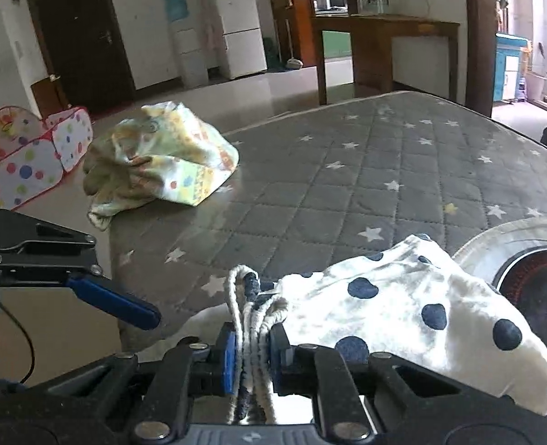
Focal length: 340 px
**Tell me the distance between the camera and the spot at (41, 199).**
Around 2.21 meters.

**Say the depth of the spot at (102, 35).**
Estimated at 3.46 meters.

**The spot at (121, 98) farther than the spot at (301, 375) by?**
The spot at (121, 98) is farther by 3.87 meters.

